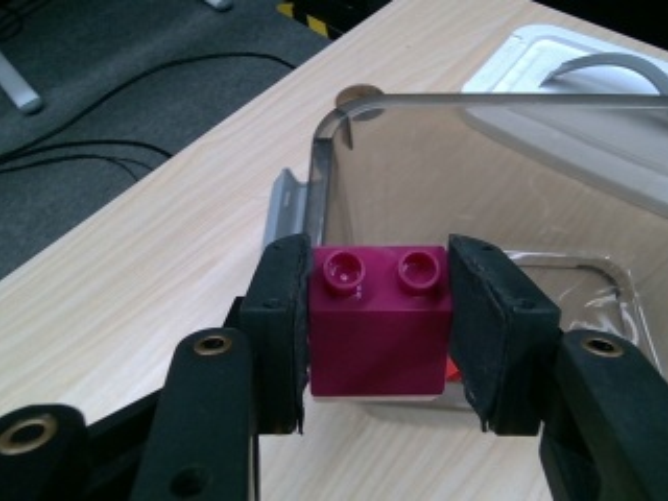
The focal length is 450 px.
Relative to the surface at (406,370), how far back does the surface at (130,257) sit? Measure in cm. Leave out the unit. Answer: 24.6
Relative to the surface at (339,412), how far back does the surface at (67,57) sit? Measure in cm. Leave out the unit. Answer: 128.6
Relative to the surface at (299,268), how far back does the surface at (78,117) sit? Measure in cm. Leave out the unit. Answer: 130.9
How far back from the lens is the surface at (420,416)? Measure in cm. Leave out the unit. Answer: 28.0
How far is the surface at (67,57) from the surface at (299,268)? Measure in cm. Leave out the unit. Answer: 186.9
